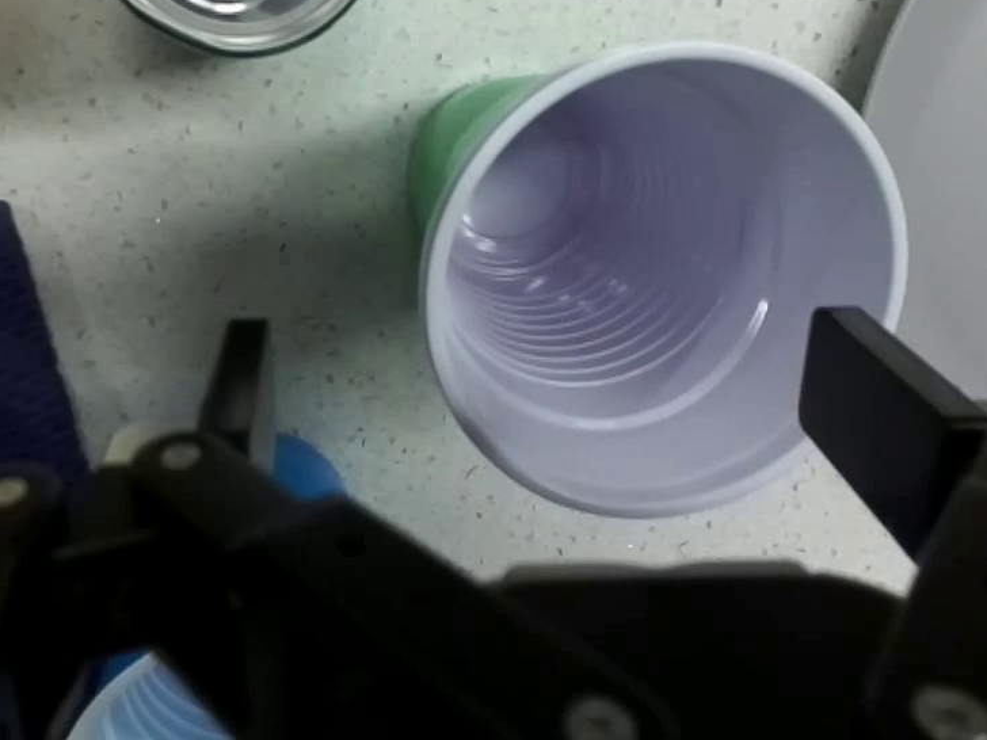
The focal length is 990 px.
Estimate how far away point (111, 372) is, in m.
0.301
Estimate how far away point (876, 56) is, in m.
0.305
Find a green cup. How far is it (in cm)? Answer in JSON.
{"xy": [654, 193], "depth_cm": 25.8}
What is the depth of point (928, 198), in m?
0.315
